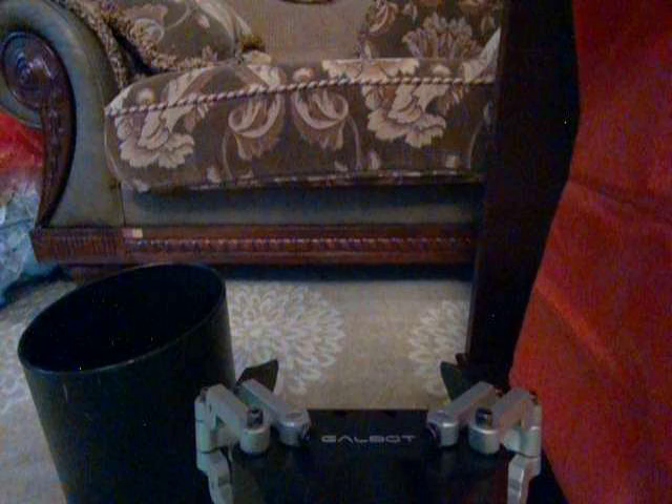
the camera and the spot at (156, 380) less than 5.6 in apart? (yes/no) No
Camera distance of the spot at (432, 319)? 885 mm
